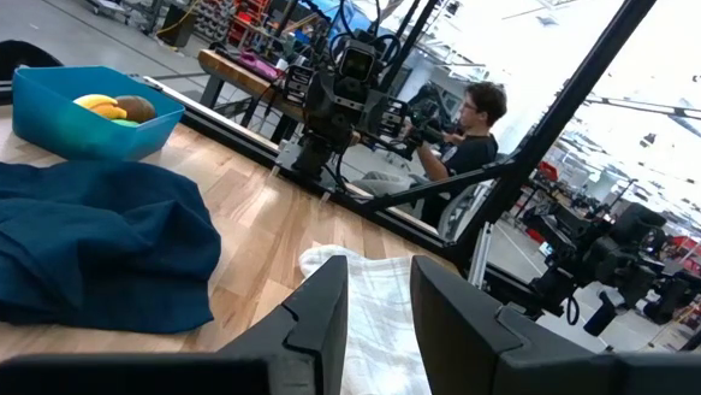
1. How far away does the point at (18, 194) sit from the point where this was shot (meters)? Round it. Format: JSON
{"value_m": 0.3}
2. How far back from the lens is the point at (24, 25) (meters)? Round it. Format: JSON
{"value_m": 3.1}
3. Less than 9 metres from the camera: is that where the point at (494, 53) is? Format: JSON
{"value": true}
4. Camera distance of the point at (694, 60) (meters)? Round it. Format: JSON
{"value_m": 3.5}
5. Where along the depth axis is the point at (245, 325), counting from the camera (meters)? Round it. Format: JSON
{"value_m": 0.3}
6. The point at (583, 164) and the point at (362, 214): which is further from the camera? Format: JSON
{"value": "point at (583, 164)"}
